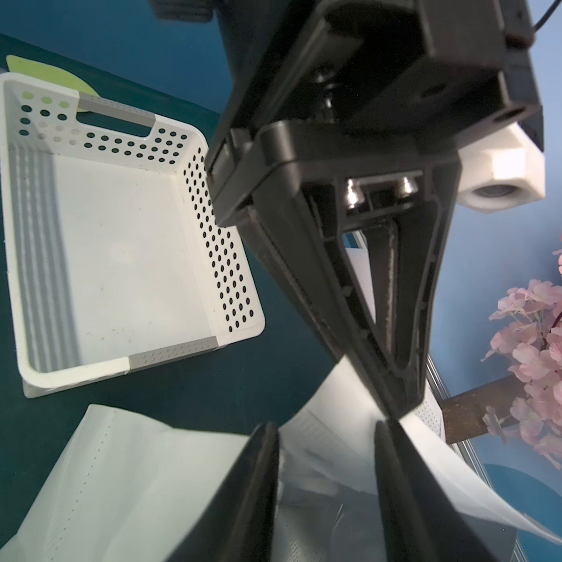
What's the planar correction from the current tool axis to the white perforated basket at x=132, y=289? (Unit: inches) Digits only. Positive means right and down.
-9.1, 4.1
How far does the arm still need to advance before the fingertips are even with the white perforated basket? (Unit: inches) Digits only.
10.2
